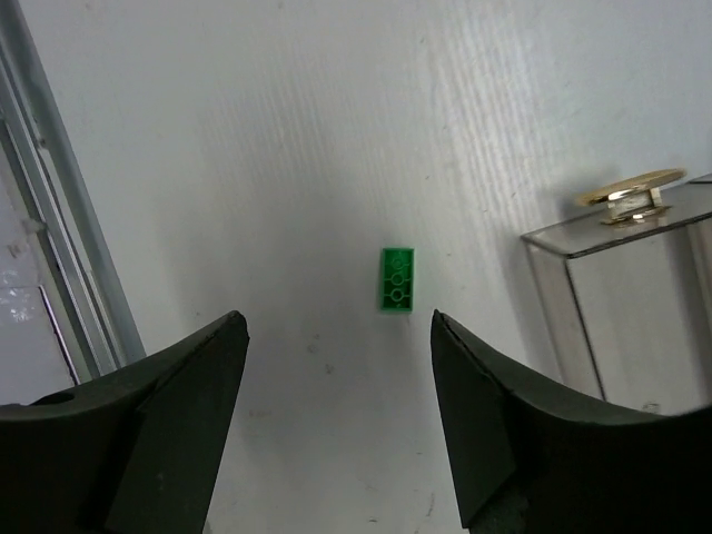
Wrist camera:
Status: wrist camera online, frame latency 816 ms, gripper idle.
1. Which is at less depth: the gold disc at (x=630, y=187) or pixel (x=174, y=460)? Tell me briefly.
Closer: pixel (x=174, y=460)
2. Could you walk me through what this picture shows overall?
A small green toy brick lies on a pale, scuffed surface, with two dark gripper fingers reaching in from the bottom corners. On the right is a clear box with a gold knob-like piece on it, and a metallic-looking rail or frame runs along the left edge.
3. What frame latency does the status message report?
The reported frame latency is 816 ms.
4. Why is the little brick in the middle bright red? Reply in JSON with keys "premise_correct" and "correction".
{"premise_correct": false, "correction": "The little brick in the middle is green, not red."}
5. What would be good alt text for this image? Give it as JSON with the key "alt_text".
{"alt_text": "Two dark gripper fingers on either side of a small green brick on a pale surface, with a clear box topped by a gold piece at the right."}
